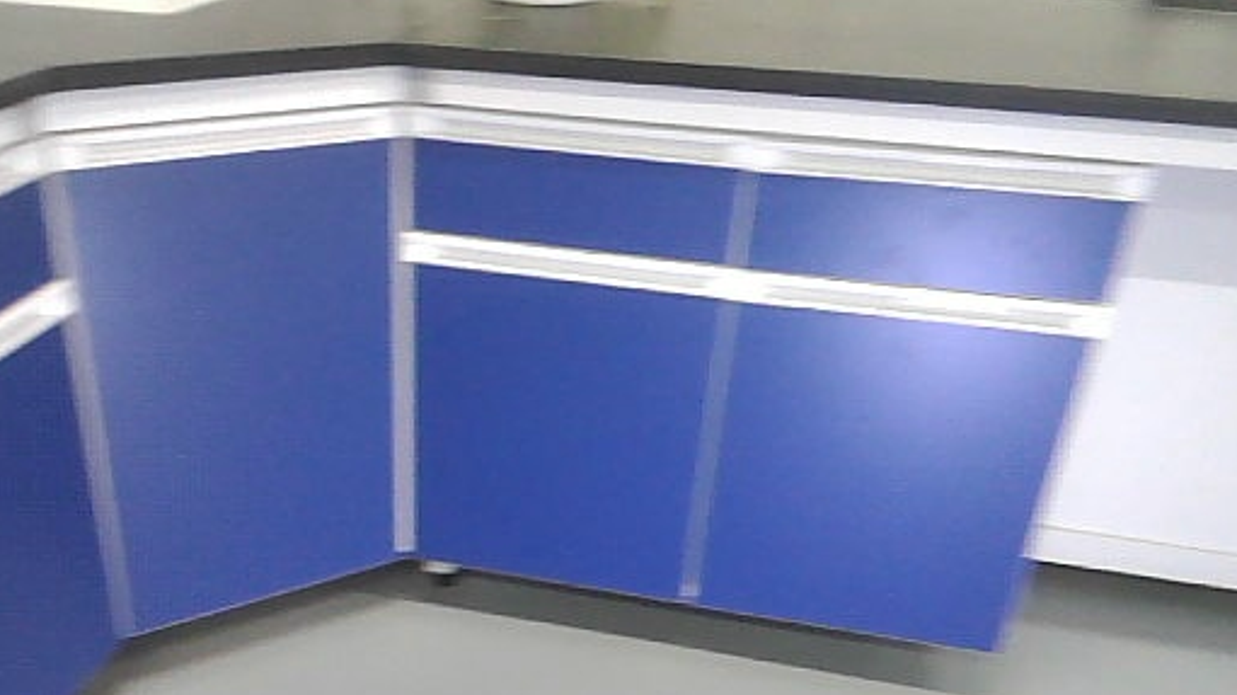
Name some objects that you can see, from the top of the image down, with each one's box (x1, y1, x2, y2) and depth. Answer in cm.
- blue cabinet: [416, 140, 736, 262], 132.5 cm
- blue cabinet: [70, 143, 395, 630], 133.0 cm
- blue cabinet: [750, 174, 1128, 300], 125.8 cm
- blue cabinet: [419, 269, 717, 598], 146.7 cm
- blue cabinet: [702, 308, 1084, 649], 141.7 cm

